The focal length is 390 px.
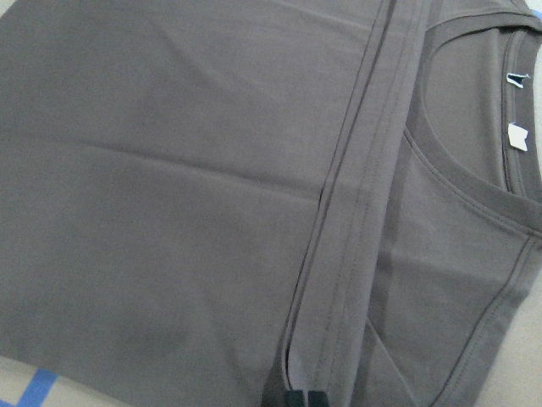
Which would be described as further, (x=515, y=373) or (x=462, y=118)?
(x=462, y=118)

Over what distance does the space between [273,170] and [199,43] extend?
4.48 inches

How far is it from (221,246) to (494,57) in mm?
257

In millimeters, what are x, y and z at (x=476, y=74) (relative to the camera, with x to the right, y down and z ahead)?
(152, -95, 290)

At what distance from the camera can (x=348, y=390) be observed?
179 millimetres

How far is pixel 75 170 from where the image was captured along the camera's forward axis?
220 mm

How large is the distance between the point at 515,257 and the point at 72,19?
0.326m

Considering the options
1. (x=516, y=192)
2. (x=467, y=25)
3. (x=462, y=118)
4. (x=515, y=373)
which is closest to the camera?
(x=515, y=373)

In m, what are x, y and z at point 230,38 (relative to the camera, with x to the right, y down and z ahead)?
(-0.030, -0.117, 0.281)

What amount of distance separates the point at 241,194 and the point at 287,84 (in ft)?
0.300

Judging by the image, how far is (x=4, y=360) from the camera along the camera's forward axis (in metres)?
0.177

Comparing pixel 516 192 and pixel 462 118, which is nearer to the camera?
pixel 516 192

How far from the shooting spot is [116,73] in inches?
10.10

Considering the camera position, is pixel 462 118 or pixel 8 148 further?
pixel 462 118

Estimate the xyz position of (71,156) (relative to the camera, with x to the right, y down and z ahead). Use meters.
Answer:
(-0.115, -0.026, 0.224)

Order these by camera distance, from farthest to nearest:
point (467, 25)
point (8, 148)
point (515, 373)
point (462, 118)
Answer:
point (467, 25), point (462, 118), point (8, 148), point (515, 373)

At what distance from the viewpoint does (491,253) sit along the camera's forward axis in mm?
223

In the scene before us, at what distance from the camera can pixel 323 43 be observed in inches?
11.36

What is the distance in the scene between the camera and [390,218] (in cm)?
22.8

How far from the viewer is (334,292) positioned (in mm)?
201

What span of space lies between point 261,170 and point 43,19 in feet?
0.628

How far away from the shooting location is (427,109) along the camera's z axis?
10.61 inches

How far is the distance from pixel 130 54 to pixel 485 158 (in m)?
0.246
